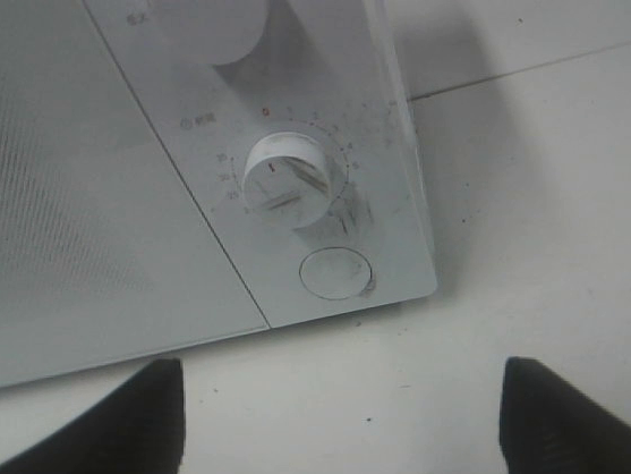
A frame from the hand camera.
need width of the round button at <335, 272>
(Unit: centimetres) Round it. Answer in a sentence. Answer: I'd estimate 4 cm.
